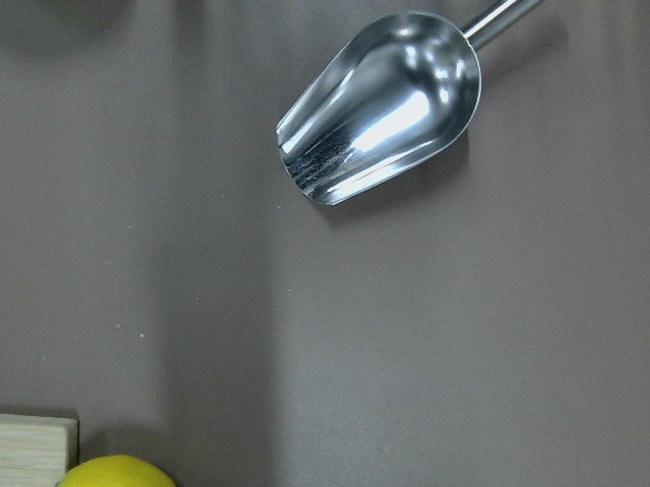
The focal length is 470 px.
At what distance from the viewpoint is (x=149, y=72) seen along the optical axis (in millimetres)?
363

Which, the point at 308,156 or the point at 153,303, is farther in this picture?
the point at 153,303

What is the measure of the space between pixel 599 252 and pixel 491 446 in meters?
0.167

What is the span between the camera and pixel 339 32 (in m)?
0.357

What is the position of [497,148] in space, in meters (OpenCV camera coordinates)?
(0.128, -0.070, 0.352)

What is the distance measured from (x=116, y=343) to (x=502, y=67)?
36.2 cm

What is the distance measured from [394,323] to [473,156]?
0.456 ft

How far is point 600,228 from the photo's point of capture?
34.9 centimetres

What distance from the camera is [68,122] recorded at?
36.6 centimetres

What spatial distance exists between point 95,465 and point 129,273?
138 mm

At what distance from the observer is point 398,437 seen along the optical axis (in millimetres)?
356

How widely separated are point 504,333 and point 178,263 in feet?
0.831

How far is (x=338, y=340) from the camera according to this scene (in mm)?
357

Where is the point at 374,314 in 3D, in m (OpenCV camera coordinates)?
(0.036, 0.055, 0.356)

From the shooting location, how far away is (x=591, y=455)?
35.0cm

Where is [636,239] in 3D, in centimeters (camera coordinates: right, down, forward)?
(23.0, -0.2, 34.8)

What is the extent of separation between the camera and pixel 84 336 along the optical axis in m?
0.366

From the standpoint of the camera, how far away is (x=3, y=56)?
368 mm
